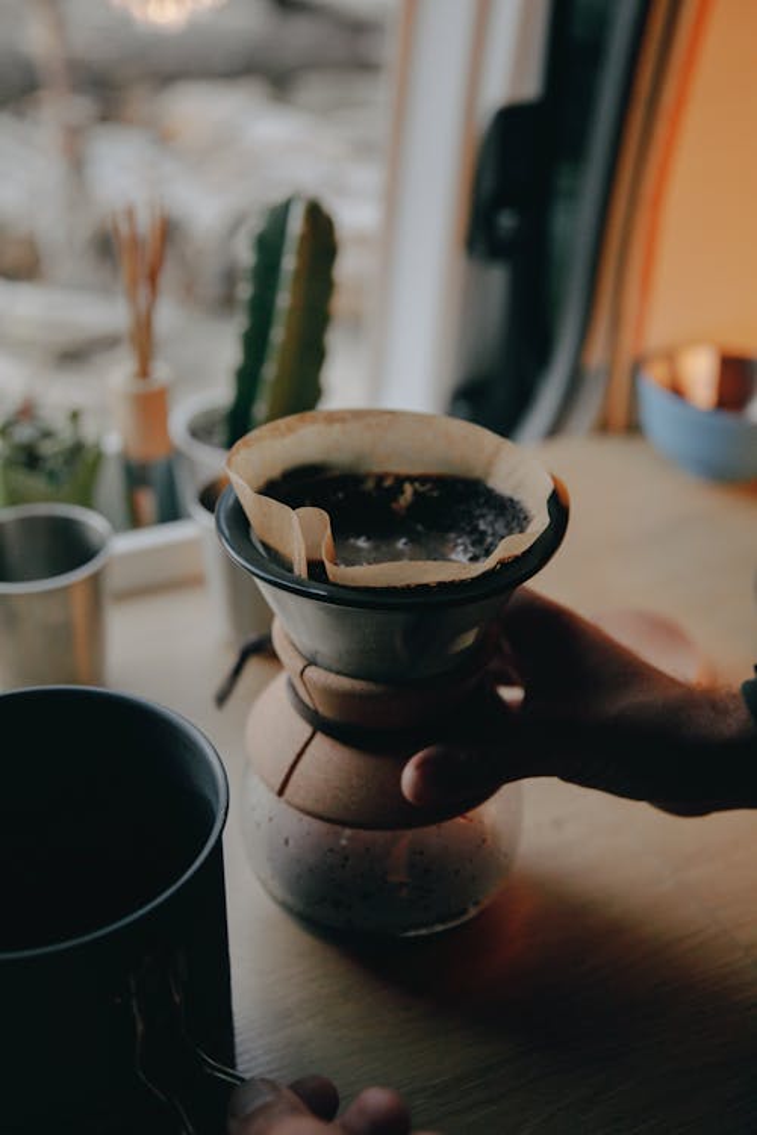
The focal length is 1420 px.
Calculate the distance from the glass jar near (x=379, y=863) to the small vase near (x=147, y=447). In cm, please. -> About 32.4 cm, straight-line.
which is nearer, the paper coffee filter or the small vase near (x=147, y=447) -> The nearer one is the paper coffee filter.
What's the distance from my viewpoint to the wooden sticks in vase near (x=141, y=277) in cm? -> The wooden sticks in vase near (x=141, y=277) sits about 78.5 cm away.
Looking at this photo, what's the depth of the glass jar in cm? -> I'd say 56.1 cm.
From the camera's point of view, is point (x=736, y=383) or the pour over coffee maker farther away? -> Point (x=736, y=383) is farther.
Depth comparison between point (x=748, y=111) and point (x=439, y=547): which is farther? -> Point (x=748, y=111) is deeper.
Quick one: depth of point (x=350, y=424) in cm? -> About 58.4 cm from the camera.
